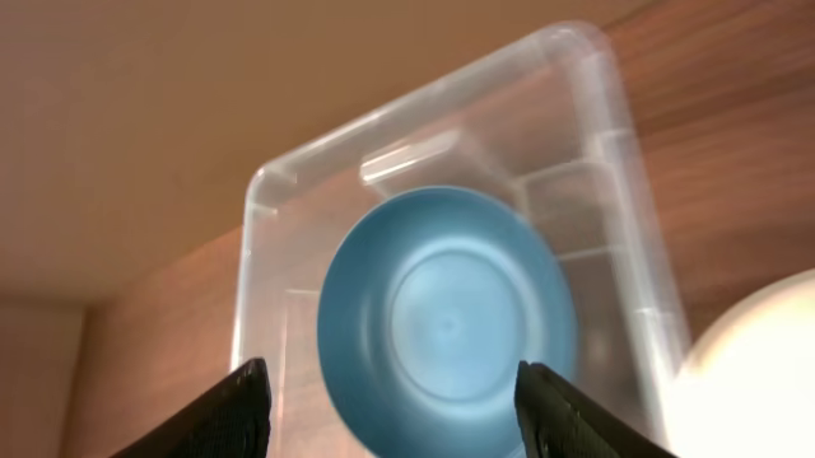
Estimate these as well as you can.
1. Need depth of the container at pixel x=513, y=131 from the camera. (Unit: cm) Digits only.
36.7
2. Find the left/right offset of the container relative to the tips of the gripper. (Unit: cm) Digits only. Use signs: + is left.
-9.6
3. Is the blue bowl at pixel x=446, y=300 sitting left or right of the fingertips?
right
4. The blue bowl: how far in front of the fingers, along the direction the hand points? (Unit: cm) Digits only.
19.8
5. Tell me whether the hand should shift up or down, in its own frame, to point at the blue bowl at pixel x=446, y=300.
down
